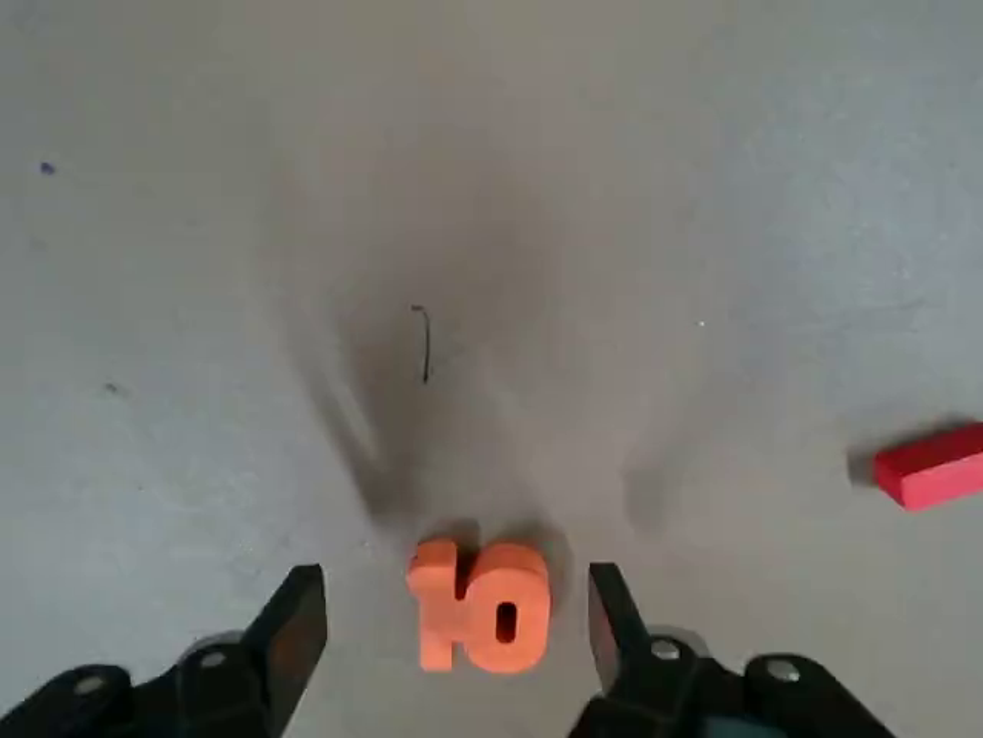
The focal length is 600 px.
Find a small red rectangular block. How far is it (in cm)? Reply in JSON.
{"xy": [926, 472], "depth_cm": 15.3}
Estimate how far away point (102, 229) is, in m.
0.144
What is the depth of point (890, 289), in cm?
14.7
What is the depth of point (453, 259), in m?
0.146
